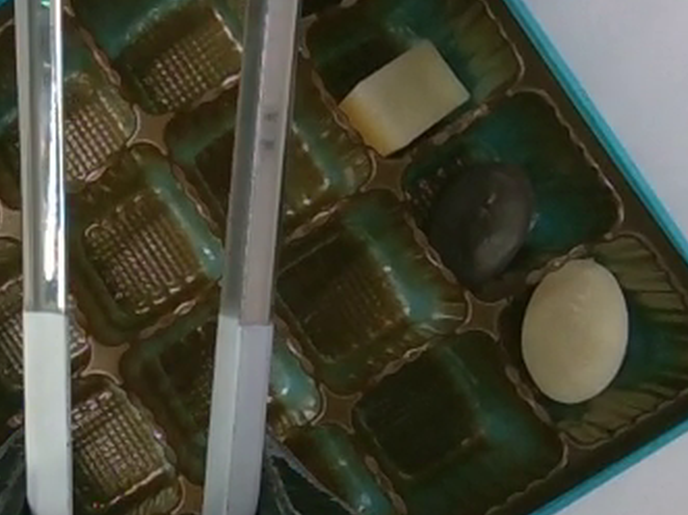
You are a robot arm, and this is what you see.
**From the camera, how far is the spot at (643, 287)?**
25.7 cm

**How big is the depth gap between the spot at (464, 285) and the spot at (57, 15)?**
14.3 cm

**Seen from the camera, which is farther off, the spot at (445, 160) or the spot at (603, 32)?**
the spot at (603, 32)

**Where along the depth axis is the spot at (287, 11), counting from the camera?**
10.2 cm

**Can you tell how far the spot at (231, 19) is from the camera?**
27.0 cm

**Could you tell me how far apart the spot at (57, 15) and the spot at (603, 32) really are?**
22.6 cm

